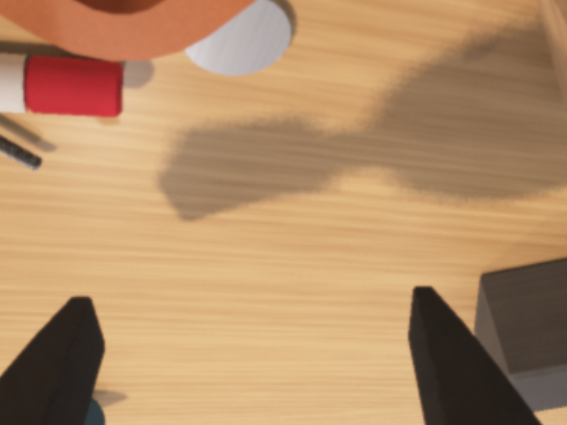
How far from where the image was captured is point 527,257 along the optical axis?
0.638 ft

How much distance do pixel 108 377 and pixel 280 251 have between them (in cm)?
10.6

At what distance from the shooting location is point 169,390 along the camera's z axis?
0.861ft

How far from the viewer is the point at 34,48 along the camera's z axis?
0.345 feet

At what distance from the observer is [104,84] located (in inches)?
4.08

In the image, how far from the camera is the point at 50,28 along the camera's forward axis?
0.076m

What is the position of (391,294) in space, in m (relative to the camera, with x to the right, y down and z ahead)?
(0.034, 0.026, 0.206)

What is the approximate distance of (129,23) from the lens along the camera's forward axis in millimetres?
77

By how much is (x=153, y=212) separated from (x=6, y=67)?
0.056 metres

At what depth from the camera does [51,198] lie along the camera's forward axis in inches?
5.56

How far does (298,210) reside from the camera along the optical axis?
0.157 meters

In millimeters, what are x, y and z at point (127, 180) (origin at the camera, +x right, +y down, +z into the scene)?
(-33, -7, 139)
